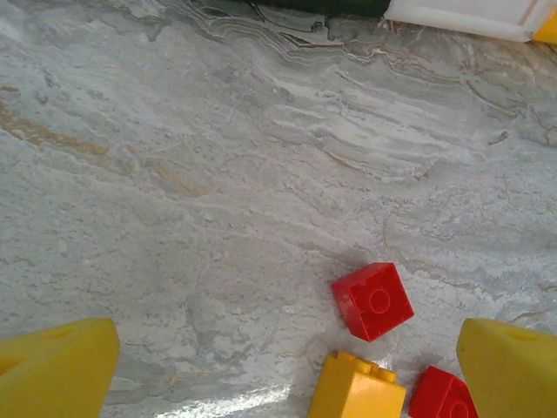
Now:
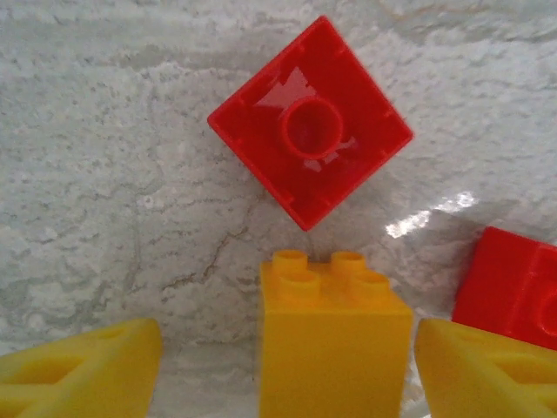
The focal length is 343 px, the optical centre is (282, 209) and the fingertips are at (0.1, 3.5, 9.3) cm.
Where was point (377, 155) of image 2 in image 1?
[399, 318]
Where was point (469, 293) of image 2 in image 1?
[417, 401]
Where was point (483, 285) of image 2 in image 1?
[426, 395]
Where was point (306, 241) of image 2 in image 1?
[349, 350]
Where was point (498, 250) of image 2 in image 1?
[434, 377]
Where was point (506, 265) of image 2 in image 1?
[438, 385]
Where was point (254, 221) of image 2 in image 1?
[329, 333]
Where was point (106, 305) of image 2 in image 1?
[247, 357]
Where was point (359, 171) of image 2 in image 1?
[391, 322]
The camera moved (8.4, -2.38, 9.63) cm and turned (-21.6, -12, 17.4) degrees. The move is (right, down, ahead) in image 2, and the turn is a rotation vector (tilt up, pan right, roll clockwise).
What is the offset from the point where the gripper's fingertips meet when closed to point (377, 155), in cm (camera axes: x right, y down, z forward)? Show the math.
In image 1: (399, 318)
Lens distortion: small
Corrected for the turn = (399, 318) rotated by (21.6, 12, -17.4) degrees = (492, 137)
Shift in x = 492 - 377 = 115 px
Pixels from centre = 492 - 282 = 210 px
Depth = (focal length * move right - pixels from centre * move ahead) / shift = (343 * 8.4 - 210 * 9.63) / 115 = (2881.2 - 2022.3) / 115 = 858.9 / 115 = 7.5 cm
Right of the camera = (x - centre x) * depth / focal length = (377 - 282) * 7.5 / 343 = 2.1 cm
Down from the camera = (y - centre y) * depth / focal length = (155 - 209) * 7.5 / 343 = -1.2 cm
From the fingertips = (right, down, depth) - fingertips = (2.1, -1.2, 7.5) - (0.1, 3.5, 9.3) = (2.0, -4.7, -1.8) cm
If I closed now, would that point be between the fingertips? no
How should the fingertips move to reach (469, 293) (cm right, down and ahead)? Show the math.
In image 1: (417, 401)
Lens distortion: small
Corrected for the turn = (417, 401) rotated by (21.6, 12, -17.4) degrees = (522, 211)
Shift in y = 211 - 293 = -82 px
Pixels from centre = 211 - 209 = 2 px
Depth = (focal length * move down - pixels from centre * move ahead) / shift = (343 * (-2.38) - 2 * 9.63) / (-82) = (-816.34 - 19.26) / (-82) = -835.6 / (-82) = 10.2 cm
Right of the camera = (x - centre x) * depth / focal length = (469 - 282) * 10.2 / 343 = 5.6 cm
Down from the camera = (y - centre y) * depth / focal length = (293 - 209) * 10.2 / 343 = 2.5 cm
From the fingertips = (right, down, depth) - fingertips = (5.6, 2.5, 10.2) - (0.1, 3.5, 9.3) = (5.5, -1.0, 0.9) cm
If I closed now, would that point be between the fingertips? no
